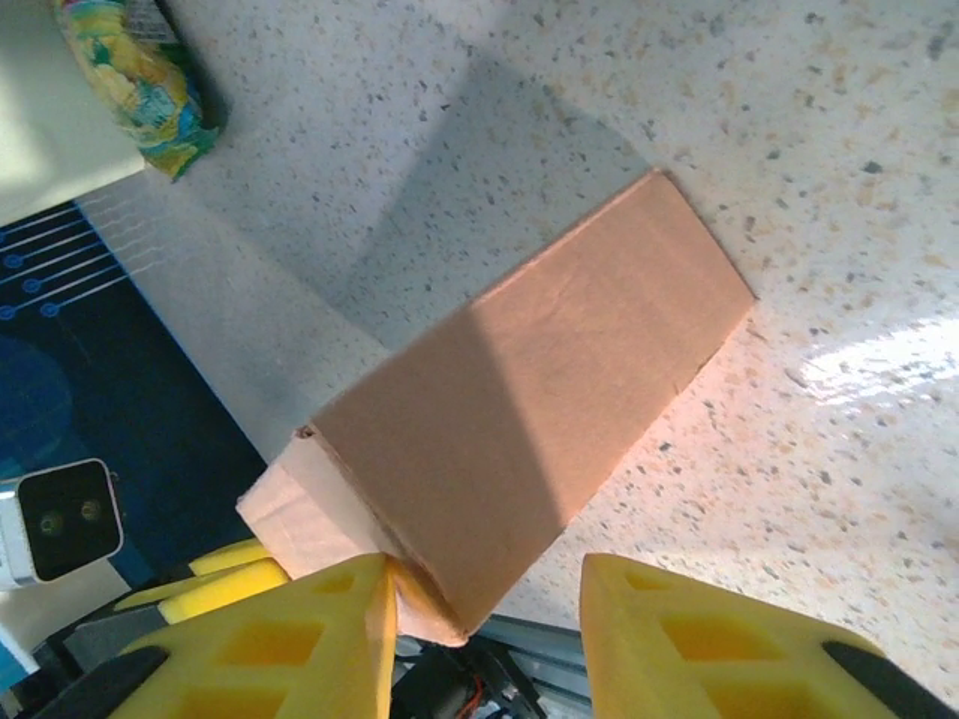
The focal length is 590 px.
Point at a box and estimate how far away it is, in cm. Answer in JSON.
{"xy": [454, 463], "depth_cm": 9.5}
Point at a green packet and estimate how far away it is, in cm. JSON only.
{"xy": [131, 56], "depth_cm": 24.9}
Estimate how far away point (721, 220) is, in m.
0.13
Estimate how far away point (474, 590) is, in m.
0.09
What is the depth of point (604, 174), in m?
0.15
